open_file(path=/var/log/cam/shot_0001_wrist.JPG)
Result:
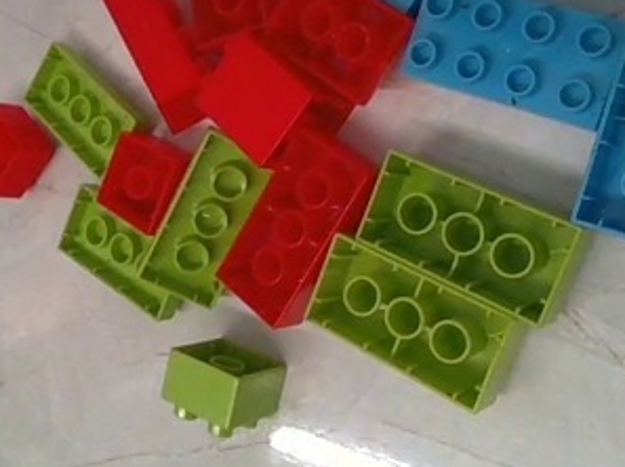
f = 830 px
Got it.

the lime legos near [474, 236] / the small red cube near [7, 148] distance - 21 cm.
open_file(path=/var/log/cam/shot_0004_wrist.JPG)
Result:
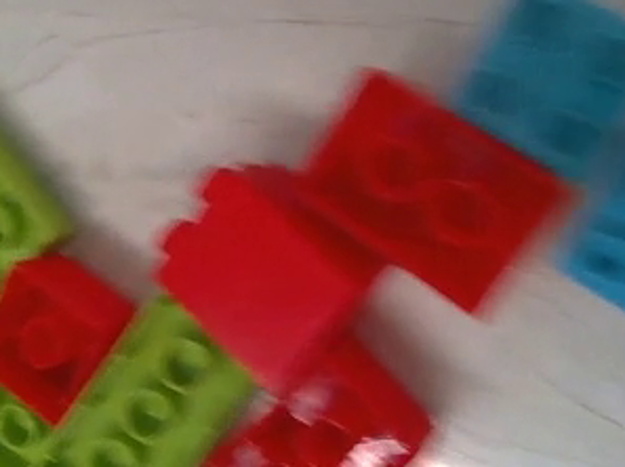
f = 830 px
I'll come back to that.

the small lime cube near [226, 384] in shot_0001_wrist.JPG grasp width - 4 cm.
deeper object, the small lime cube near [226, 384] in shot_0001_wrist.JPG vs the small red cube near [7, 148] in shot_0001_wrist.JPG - The small red cube.
